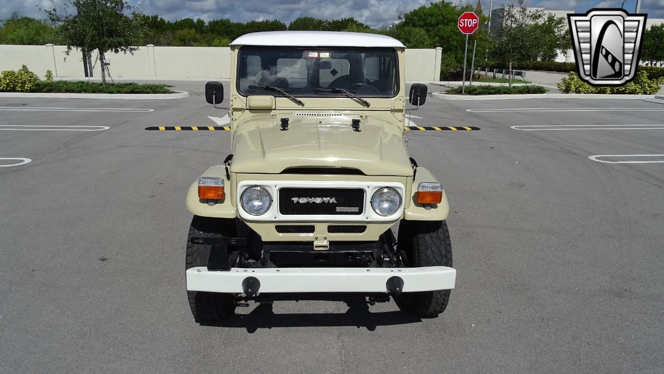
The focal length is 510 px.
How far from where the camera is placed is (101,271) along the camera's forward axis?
4.62m

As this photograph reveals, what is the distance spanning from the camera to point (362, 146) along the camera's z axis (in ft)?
11.5

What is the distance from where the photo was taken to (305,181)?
3.22 metres

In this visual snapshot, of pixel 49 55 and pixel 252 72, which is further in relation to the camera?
pixel 49 55

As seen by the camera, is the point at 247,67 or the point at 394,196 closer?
the point at 394,196

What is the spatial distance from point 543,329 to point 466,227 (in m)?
2.18

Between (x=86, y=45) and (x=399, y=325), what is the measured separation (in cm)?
2090

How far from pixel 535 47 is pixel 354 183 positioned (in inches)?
879

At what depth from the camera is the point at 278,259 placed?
347 centimetres

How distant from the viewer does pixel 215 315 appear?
3680mm

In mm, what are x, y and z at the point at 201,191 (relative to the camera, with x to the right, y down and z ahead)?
(-875, 31, 3408)

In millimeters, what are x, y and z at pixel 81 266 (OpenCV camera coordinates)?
(-2304, 734, 4688)

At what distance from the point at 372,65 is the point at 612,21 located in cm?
1204

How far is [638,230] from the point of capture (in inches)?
231

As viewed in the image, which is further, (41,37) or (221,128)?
(41,37)

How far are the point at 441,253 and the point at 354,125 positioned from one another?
1184mm

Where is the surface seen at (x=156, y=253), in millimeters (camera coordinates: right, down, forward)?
(-1715, 656, 5000)

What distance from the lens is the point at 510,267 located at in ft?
15.9

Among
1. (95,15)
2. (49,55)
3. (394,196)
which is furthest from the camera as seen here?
(49,55)

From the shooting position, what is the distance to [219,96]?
4.78 m

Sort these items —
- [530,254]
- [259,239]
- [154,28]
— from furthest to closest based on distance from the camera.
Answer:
[154,28]
[530,254]
[259,239]

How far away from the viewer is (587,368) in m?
3.33

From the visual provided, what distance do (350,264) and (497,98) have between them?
1876cm
